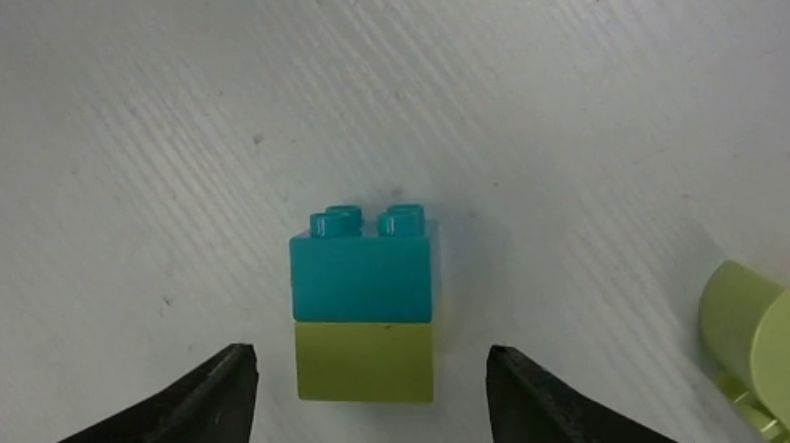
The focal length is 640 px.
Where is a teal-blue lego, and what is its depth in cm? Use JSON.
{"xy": [358, 272], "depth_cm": 13.9}
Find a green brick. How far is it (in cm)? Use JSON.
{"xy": [347, 361], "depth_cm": 14.3}
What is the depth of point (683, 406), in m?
0.163
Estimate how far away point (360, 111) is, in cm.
16.1
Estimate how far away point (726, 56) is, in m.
0.145
